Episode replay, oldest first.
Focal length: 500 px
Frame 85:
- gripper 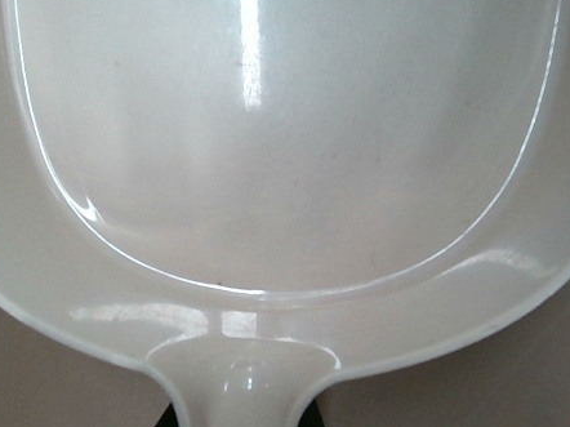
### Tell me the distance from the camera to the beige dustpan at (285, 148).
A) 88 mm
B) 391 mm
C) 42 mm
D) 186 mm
D)

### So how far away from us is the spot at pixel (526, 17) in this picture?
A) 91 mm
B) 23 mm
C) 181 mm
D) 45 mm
C)

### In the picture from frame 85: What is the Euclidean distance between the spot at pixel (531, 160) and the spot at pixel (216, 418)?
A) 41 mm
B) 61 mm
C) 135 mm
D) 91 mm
C)

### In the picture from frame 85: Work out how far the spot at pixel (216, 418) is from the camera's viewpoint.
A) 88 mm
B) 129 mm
B)

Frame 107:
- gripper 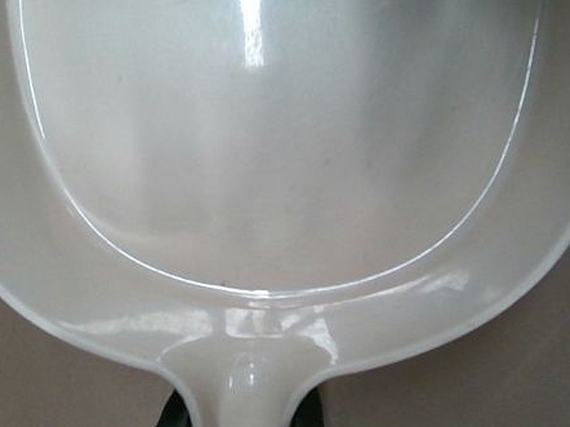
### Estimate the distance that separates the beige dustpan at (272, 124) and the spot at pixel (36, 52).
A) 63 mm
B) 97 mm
B)

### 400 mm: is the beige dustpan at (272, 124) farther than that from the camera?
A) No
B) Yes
A)

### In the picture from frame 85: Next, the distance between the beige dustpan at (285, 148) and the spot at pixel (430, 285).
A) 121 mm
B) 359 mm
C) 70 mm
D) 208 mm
C)

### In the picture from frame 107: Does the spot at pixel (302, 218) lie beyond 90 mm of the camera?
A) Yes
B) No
A)

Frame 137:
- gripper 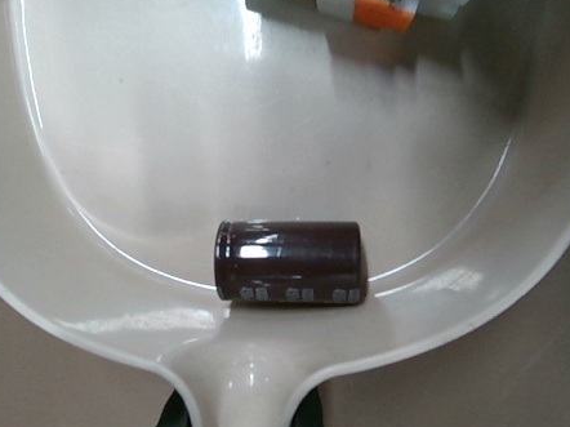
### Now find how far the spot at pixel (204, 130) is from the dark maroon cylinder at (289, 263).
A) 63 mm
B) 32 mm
A)

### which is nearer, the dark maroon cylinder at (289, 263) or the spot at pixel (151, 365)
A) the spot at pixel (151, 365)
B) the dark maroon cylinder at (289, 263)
A)

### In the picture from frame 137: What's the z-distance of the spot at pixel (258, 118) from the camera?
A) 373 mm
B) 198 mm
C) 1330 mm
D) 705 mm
B)

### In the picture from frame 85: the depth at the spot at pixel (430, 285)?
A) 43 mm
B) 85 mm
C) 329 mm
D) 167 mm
D)

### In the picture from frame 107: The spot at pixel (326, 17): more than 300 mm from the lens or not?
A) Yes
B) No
B)

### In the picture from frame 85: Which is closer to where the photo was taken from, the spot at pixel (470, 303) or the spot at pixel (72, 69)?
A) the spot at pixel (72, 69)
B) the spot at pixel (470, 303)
B)

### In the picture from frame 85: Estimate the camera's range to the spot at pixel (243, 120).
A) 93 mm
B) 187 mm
B)

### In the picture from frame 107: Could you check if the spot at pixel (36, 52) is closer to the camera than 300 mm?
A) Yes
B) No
A)

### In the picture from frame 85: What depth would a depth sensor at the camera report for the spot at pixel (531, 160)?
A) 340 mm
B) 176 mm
B)

